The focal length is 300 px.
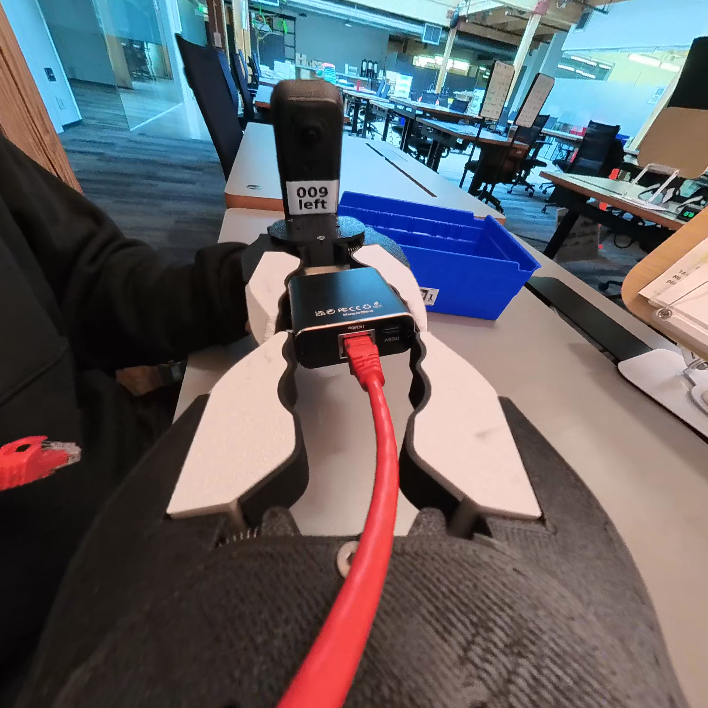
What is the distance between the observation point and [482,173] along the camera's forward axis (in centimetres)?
313.8

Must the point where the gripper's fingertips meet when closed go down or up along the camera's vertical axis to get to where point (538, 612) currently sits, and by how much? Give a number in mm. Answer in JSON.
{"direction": "down", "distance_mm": 47}

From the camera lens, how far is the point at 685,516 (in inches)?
10.89

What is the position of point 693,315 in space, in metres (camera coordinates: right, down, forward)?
(0.372, -0.043, 0.326)

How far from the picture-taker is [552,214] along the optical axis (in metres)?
4.177

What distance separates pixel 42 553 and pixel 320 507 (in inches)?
6.70

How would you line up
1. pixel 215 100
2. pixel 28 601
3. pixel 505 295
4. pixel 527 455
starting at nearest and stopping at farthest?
pixel 527 455 → pixel 28 601 → pixel 505 295 → pixel 215 100

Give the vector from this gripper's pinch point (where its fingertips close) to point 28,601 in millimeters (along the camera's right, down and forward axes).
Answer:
(-185, 149, 24)

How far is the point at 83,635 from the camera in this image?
0.045 metres

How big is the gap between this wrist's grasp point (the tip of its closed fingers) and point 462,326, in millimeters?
355

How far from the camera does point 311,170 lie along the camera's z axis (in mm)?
210

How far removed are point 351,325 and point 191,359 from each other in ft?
0.873

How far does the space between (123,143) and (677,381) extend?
516.6 centimetres

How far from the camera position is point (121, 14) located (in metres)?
3.781

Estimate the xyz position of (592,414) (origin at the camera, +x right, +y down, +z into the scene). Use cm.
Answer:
(28.8, 7.3, 35.8)

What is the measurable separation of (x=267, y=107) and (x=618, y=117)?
5.710 m

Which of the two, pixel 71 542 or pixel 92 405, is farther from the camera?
pixel 92 405

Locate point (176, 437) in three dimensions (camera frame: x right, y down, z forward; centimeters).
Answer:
(-4.6, 2.2, 7.7)

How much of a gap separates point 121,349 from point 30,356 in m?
0.115

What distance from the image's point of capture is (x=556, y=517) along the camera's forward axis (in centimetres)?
6.0

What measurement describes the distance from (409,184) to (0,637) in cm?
115.8

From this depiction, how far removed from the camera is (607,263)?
9.611 ft

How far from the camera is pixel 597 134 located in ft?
11.194

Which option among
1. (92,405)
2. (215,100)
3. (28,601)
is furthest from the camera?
(215,100)

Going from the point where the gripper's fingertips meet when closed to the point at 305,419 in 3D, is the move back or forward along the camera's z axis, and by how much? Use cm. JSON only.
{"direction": "forward", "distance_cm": 14.8}

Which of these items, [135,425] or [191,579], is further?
[135,425]

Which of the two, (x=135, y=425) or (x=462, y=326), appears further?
(x=462, y=326)
